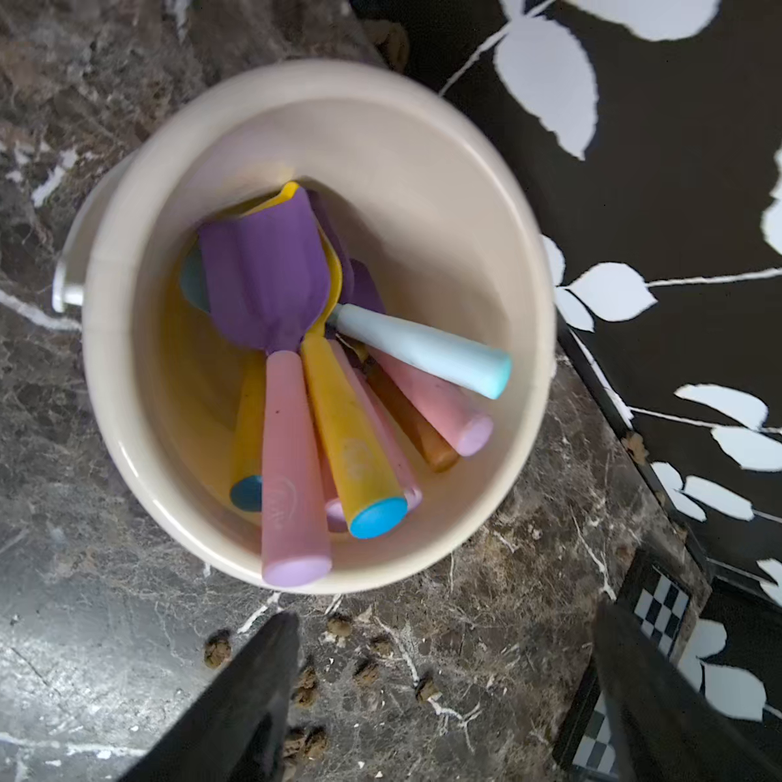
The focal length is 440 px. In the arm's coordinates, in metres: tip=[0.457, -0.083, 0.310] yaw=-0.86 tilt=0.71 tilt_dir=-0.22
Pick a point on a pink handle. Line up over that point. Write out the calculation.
Pink handle: pixel (292, 500)
Where the gripper would land: (306, 502)
Offset right in the image: about -0.005 m
Offset up in the image: about 0.000 m
Image right, in the arm's axes = (cos(yaw), sin(yaw)) = (cos(-0.86), sin(-0.86)) = (0.652, -0.758)
Image up, in the arm's axes = (-sin(yaw), cos(yaw)) = (0.758, 0.652)
Move = offset right * image right + offset up * image up = -0.005 * (0.652, -0.758) + 0.000 * (0.758, 0.652) = (-0.003, 0.004) m
New position = tip + move = (0.457, -0.083) + (-0.003, 0.004) = (0.454, -0.079) m
Length of the move = sqrt((-0.003)^2 + 0.004^2) = 0.005 m
Lined up before moving (within 0.02 m)? 0.005 < 0.02, so yes
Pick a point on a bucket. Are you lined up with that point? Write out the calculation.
Bucket: pixel (341, 126)
Where the gripper would land: (306, 502)
Offset right in the image: about 0.028 m
Offset up in the image: about 0.151 m
Image right, in the arm's axes = (cos(yaw), sin(yaw)) = (cos(-0.86), sin(-0.86)) = (0.652, -0.758)
Image up, in the arm's axes = (-sin(yaw), cos(yaw)) = (0.758, 0.652)
Move = offset right * image right + offset up * image up = 0.028 * (0.652, -0.758) + 0.151 * (0.758, 0.652) = (0.133, 0.077) m
New position = tip + move = (0.457, -0.083) + (0.133, 0.077) = (0.590, -0.006) m
Length of the move = sqrt(0.133^2 + 0.077^2) = 0.154 m
Lined up (within 0.02 m)? 0.154 >= 0.02, so no
